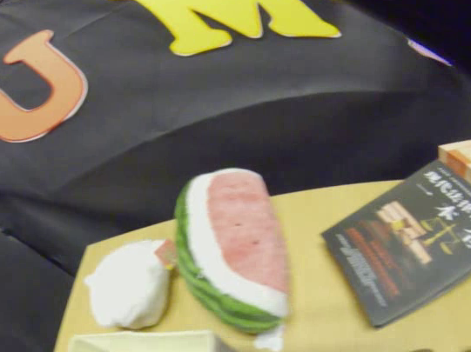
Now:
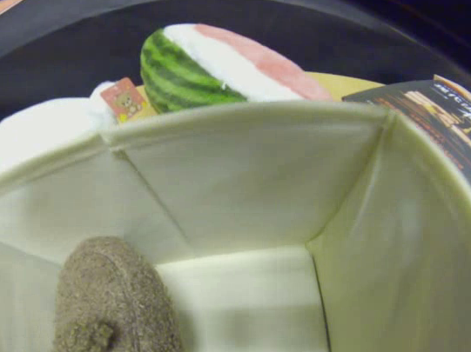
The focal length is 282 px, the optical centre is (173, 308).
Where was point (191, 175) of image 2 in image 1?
[160, 344]
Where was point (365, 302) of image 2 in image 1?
out of view
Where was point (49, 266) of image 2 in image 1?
out of view
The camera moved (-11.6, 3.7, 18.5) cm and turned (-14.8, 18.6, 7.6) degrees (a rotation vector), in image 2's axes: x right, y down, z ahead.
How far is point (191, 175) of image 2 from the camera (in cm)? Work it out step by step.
In image 1: (160, 344)
Lens distortion: too large to triangulate
Estimated depth ≈ 9.9 cm
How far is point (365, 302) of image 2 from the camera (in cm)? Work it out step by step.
In image 1: out of view, so can't triangulate
Estimated depth ≈ 12.2 cm
